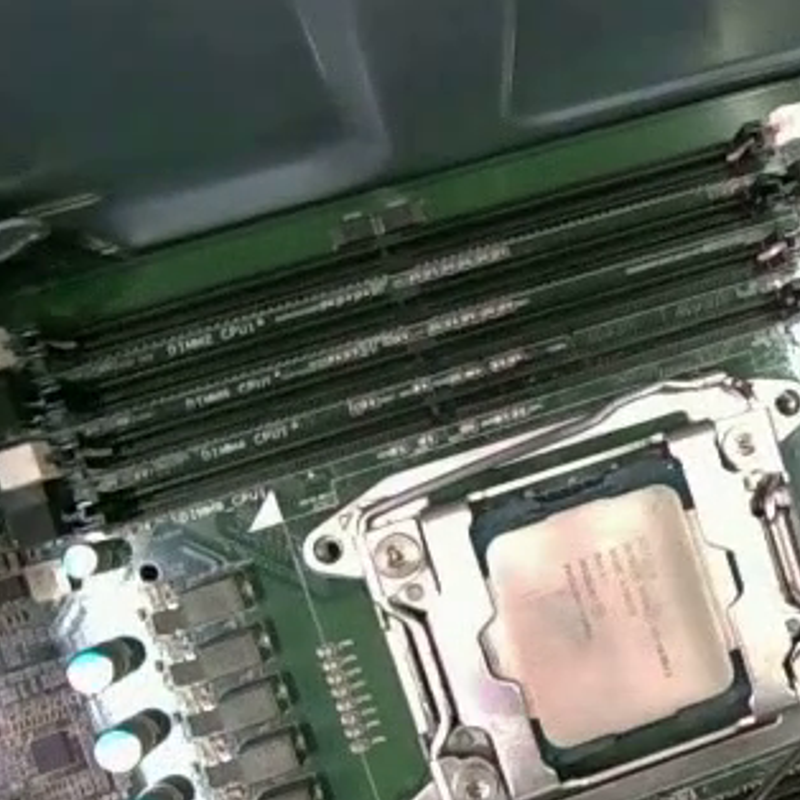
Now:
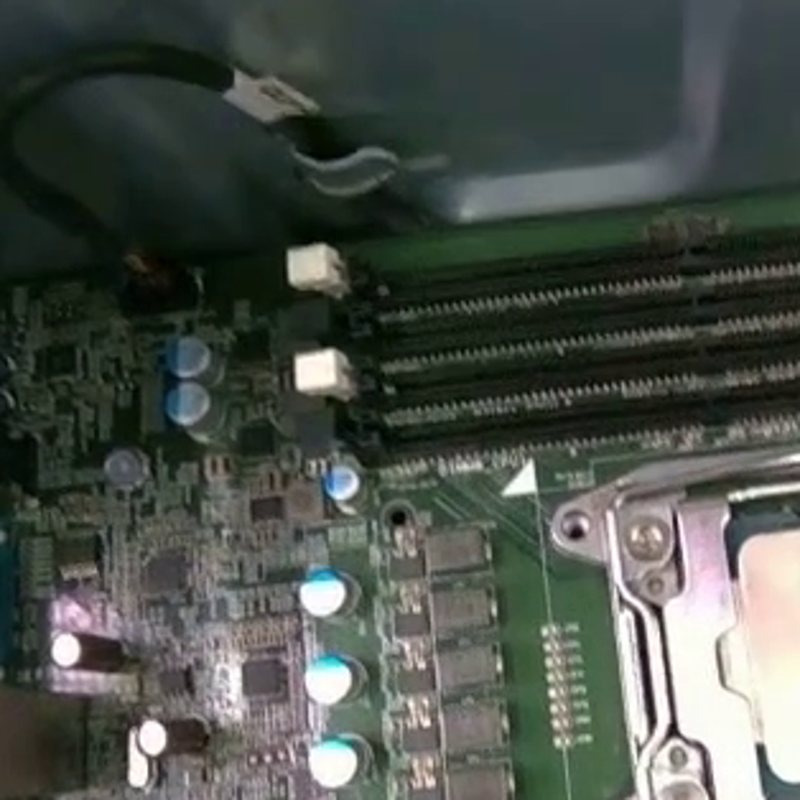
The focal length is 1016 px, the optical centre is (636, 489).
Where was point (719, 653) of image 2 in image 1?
[484, 646]
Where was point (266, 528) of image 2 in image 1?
[14, 609]
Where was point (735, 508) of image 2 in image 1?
[476, 506]
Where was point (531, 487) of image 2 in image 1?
[277, 518]
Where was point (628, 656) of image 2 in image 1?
[402, 661]
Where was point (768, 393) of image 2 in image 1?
[491, 385]
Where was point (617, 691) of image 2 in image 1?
[400, 693]
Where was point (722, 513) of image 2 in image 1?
[464, 516]
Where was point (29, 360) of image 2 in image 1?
out of view
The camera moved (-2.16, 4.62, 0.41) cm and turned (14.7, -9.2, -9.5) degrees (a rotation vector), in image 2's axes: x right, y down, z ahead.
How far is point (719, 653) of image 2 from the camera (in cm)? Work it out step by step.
Same point in image 1: (484, 646)
Lens distortion: small
Corrected for the turn = (484, 646) rotated by (-14.7, 9.2, 9.5) degrees = (596, 909)
Disparity in y = 909 - 653 = 256 px
Pixels from centre = 909 - 489 = 420 px
Depth = (focal length * move down - pixels from centre * move ahead) / disparity = (1016 * 4.62 - 420 * 0.41) / 256 = (4693.92 - 172.2) / 256 = 4521.72 / 256 = 17.7 cm
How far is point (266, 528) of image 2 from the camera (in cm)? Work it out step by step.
Same point in image 1: (14, 609)
Lens distortion: too large to triangulate
Estimated depth: about 18.5 cm
